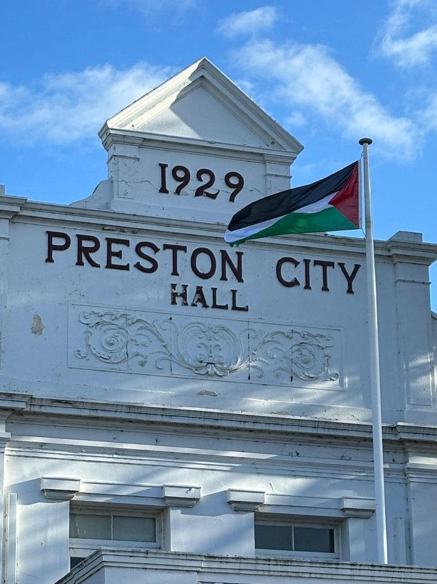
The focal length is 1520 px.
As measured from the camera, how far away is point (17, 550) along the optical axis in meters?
20.1

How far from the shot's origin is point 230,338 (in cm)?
2232

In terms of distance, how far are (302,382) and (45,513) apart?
175 inches

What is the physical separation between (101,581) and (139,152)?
29.9ft

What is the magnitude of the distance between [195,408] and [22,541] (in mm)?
3114

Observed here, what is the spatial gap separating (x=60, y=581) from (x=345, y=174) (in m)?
7.12

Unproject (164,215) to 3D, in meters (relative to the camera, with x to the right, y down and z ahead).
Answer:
(-0.80, -1.14, 22.68)

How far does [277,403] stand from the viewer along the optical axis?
22.2 metres

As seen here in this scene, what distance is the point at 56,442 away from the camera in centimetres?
2091

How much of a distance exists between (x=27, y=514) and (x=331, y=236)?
6.44 metres

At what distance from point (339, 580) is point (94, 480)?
5579mm

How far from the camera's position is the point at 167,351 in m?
21.9

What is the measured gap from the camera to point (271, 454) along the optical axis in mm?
21847

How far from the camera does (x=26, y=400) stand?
20738 millimetres

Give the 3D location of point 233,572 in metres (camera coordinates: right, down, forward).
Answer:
(0.15, 2.91, 15.78)

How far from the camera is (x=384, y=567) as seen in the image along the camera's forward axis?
16414 millimetres

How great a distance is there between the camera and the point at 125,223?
73.3ft

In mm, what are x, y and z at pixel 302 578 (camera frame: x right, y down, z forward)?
(886, 3033, 16052)
